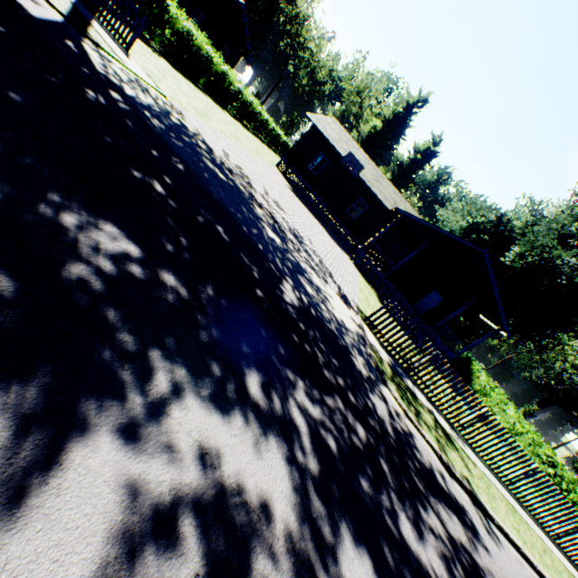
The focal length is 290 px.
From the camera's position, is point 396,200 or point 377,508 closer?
point 377,508

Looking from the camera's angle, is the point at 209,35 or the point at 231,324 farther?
the point at 209,35

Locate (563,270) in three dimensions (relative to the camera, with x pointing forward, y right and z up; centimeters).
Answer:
(2680, 2542, 172)

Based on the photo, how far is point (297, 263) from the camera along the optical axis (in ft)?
27.3

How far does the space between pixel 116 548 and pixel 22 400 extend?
974mm

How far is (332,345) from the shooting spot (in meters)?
6.14

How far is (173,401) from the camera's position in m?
2.40

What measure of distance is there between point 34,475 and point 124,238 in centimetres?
243

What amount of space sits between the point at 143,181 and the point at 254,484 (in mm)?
4426

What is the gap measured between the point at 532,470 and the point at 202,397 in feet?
40.8

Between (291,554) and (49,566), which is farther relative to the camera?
(291,554)

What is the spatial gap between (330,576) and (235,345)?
7.52ft

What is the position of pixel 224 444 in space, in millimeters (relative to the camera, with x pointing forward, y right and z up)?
(2496, -558, -1346)

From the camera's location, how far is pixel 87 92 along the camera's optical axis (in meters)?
5.17

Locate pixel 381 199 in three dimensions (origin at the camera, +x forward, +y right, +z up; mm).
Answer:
(22812, 7307, 7093)

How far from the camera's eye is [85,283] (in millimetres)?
2514

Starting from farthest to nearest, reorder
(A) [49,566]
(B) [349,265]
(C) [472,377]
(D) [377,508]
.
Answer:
(C) [472,377] → (B) [349,265] → (D) [377,508] → (A) [49,566]

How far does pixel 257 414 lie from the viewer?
305cm

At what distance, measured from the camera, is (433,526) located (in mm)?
4316

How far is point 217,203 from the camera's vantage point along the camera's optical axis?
21.4 ft

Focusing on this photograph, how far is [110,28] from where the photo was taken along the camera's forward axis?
9680mm

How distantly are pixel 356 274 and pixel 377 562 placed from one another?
51.8 ft

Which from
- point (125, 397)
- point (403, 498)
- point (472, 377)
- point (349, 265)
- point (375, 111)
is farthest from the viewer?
point (375, 111)
